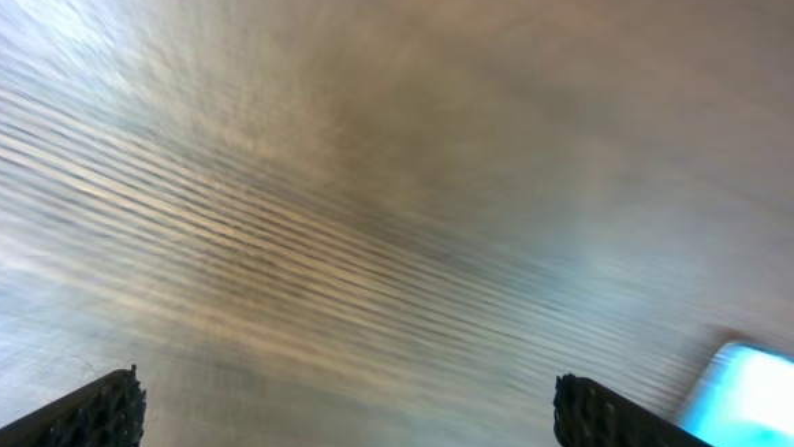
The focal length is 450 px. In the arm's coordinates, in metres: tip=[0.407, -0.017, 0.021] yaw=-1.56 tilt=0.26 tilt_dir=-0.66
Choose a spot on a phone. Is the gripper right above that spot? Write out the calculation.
Phone: at (737, 412)
Where the gripper would land: (333, 319)
Offset right in the picture: about 0.154 m
Offset up in the picture: about -0.048 m
Picture right, in the arm's axes = (cos(yaw), sin(yaw)) = (cos(-1.56), sin(-1.56)) = (0.011, -1.000)
Picture up, in the arm's axes = (-sin(yaw), cos(yaw)) = (1.000, 0.011)
Move = offset right * picture right + offset up * picture up = 0.154 * (0.011, -1.000) + (-0.048) * (1.000, 0.011) = (-0.046, -0.155) m
Target = tip + move = (0.407, -0.017) + (-0.046, -0.155) = (0.361, -0.172) m
Distance to move = sqrt((-0.046)^2 + (-0.155)^2) = 0.162 m
Lined up (within 0.02 m)? 0.162 >= 0.02, so no
